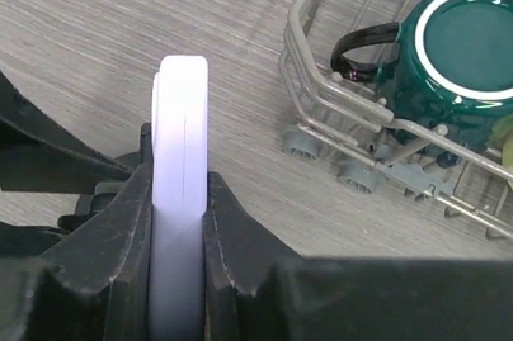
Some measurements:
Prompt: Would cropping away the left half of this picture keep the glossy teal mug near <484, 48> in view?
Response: yes

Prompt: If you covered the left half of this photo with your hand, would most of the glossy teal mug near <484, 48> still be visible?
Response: yes

